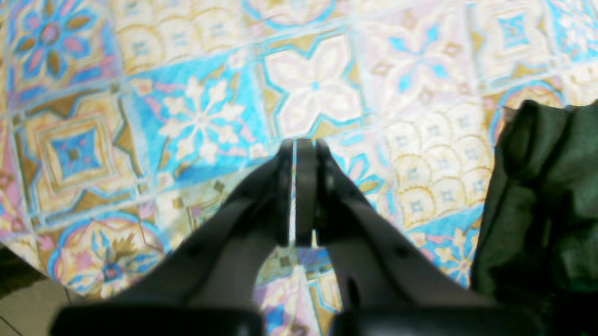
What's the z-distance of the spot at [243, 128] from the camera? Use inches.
Approximately 7.8 in
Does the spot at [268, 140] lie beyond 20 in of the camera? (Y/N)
N
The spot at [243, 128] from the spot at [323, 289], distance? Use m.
Approximately 0.143 m
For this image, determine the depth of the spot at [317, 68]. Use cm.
Approximately 20.3 cm
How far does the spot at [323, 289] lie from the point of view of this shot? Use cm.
Approximately 20.4 cm
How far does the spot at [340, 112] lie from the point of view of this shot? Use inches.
Approximately 8.1 in
